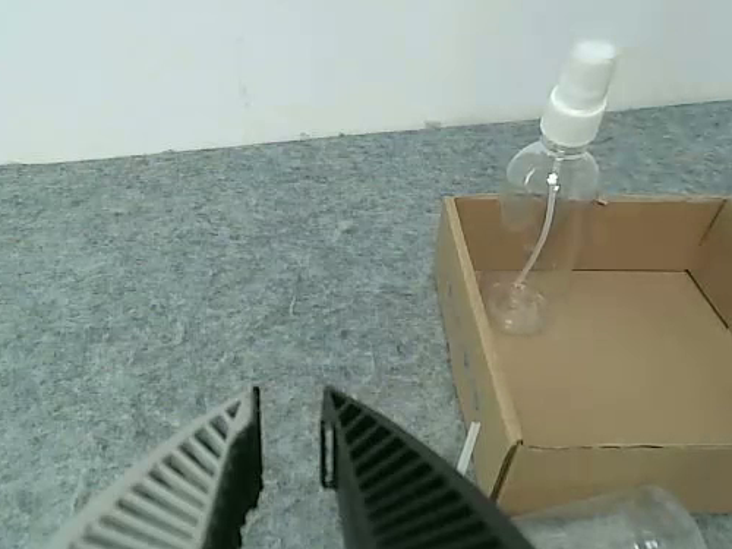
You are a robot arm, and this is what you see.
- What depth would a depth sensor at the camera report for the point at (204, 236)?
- It's roughly 45.4 centimetres from the lens.
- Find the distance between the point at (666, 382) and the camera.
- The depth is 37.4 centimetres.
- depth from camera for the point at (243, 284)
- Depth: 41.9 centimetres.
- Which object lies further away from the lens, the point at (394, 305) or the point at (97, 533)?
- That's the point at (394, 305).
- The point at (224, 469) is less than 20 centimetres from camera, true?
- yes
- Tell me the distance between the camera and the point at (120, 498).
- Its depth is about 9.6 centimetres.
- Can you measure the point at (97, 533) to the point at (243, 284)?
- Somewhere around 33.4 centimetres.
